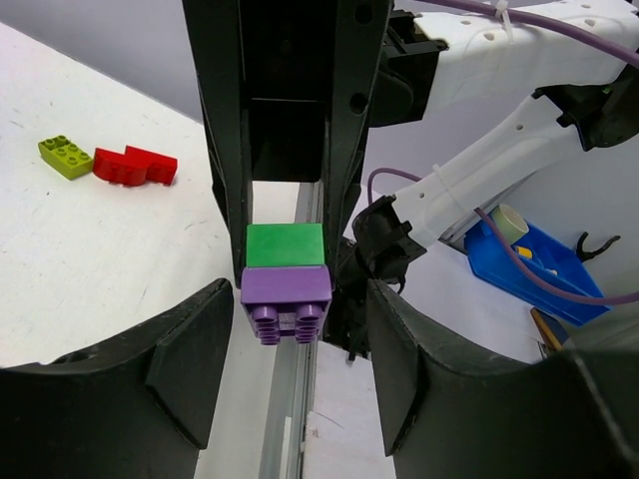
To get the red brick at (135, 166) over to the purple brick at (287, 291), would it have to go right or left in the image?
[A] left
[B] right
B
To get to the yellow-green brick at (65, 156) in this view, which way must the purple brick at (287, 291) slide, left or right?
[A] right
[B] left
B
The purple brick at (287, 291) stays where it is. Does the yellow-green brick at (65, 156) need to move up or down in the image to get there?
[A] down
[B] up
A
Can you tell me if the yellow-green brick at (65, 156) is narrow enough for a gripper that opens to 2 inches?
[A] No
[B] Yes
B
